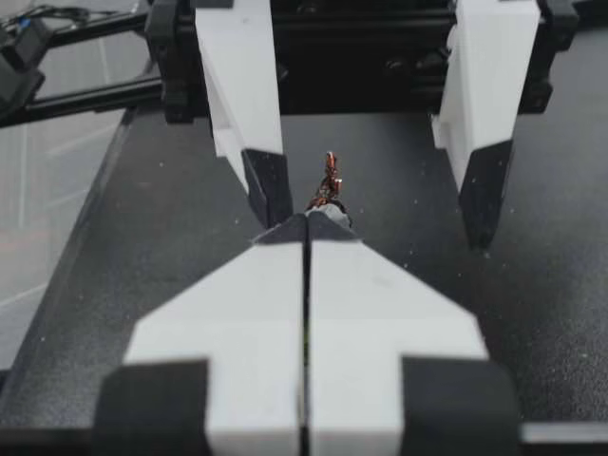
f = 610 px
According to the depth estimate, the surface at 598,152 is 45 cm from the camera.
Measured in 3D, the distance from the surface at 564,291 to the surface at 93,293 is 35 cm.
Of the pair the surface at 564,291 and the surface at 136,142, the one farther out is the surface at 136,142.
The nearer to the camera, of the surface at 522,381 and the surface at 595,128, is the surface at 522,381.
